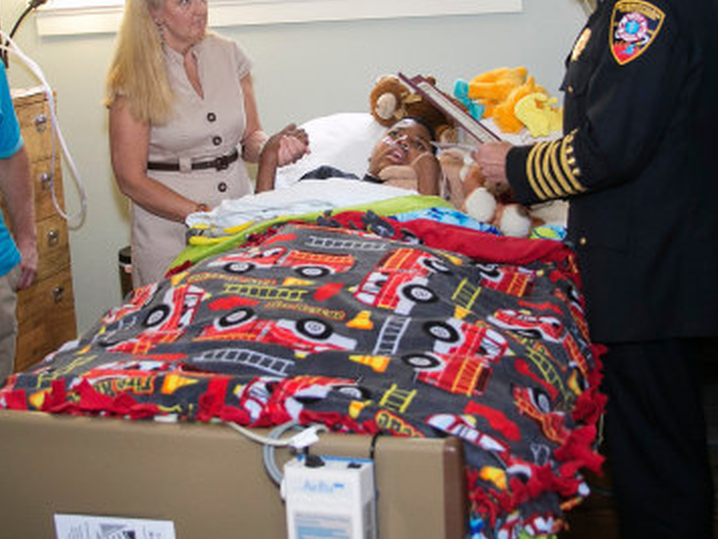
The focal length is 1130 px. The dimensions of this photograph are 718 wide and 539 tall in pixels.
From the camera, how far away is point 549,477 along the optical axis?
176 cm

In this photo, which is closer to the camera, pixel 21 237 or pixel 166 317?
pixel 166 317

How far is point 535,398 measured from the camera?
192 cm

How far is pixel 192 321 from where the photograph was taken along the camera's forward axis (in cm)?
207

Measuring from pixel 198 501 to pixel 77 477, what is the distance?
0.22 meters

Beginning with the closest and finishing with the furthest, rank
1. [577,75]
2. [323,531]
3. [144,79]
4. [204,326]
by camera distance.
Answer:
[323,531], [204,326], [577,75], [144,79]

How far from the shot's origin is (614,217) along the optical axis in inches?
92.3

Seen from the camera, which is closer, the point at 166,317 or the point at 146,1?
the point at 166,317

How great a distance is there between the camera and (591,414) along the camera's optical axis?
224cm

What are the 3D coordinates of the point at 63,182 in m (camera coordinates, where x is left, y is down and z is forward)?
(1.28, -0.38, 4.83)

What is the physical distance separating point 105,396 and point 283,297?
1.39 ft

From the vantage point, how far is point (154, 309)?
218 cm

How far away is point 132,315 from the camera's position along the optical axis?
2.25 meters

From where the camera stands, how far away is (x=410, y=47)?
14.2 ft

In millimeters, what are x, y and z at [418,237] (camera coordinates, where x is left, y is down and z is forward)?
(-134, -74, 2549)

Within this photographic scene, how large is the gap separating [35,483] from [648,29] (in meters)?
1.42

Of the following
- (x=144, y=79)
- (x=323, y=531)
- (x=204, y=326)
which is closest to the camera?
(x=323, y=531)

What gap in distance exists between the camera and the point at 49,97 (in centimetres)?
376

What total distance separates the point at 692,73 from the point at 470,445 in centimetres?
100

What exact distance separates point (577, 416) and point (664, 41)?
0.76 meters

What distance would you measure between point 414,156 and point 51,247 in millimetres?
1811

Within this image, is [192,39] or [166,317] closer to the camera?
[166,317]

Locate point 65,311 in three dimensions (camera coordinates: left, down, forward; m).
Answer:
(1.19, 0.17, 4.57)
